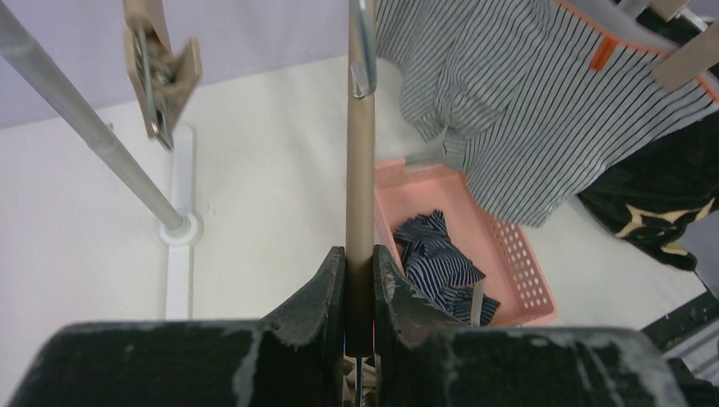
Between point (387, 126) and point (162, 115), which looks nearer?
point (162, 115)

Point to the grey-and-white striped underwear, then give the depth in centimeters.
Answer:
(526, 109), 34.7 centimeters

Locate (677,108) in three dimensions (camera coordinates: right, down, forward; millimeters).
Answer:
(221, -68, 256)

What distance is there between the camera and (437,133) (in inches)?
19.25

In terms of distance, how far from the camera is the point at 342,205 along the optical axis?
2.062ft

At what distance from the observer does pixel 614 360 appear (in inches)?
1.30

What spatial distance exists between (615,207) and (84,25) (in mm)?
873

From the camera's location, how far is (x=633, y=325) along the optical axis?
0.62 meters

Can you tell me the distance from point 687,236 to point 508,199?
54.7 centimetres

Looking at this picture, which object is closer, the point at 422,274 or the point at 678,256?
the point at 422,274

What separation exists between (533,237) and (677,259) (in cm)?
26.7

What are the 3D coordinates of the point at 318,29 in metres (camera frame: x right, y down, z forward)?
(-0.087, -0.327, 0.680)

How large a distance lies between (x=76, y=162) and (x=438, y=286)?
603 mm

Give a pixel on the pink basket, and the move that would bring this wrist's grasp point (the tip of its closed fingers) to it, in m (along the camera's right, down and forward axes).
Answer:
(520, 254), offset (0.245, 0.060, 0.425)

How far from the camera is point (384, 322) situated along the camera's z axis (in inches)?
2.98

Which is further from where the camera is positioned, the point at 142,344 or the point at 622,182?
the point at 622,182

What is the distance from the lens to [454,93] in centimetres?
39.4

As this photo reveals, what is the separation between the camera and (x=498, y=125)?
0.39 meters

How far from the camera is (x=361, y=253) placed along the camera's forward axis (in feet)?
0.42

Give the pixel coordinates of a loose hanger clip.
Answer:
(161, 77)
